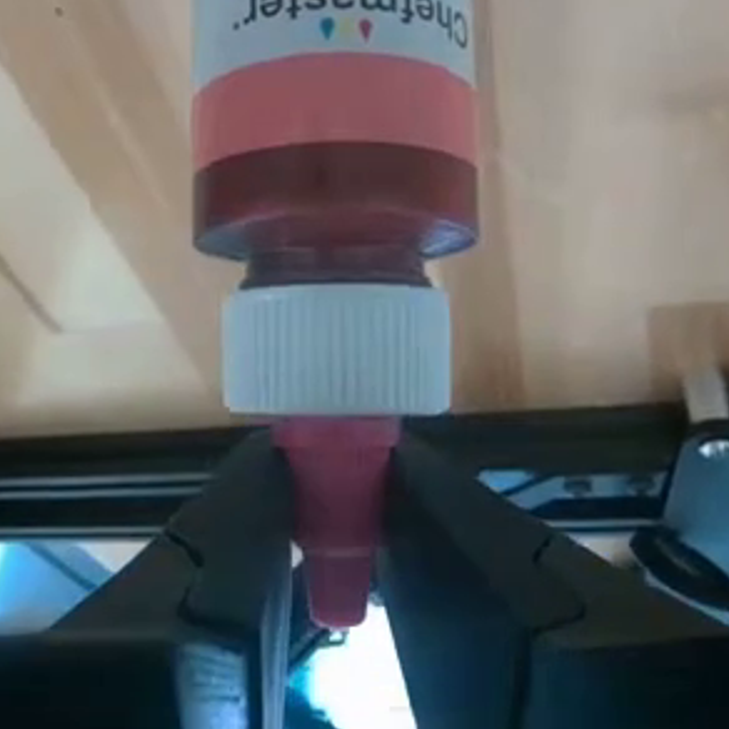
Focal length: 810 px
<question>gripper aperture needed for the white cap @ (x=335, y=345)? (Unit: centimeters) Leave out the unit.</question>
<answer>1.4</answer>
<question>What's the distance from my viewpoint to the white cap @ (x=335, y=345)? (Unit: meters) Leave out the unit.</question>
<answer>0.089</answer>
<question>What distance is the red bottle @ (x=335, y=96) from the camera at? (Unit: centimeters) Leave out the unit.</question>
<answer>8.7</answer>
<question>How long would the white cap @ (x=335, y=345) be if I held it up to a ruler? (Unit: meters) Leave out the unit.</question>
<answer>0.027</answer>
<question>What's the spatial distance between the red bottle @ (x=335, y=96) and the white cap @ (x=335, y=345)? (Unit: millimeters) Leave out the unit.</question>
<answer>27</answer>
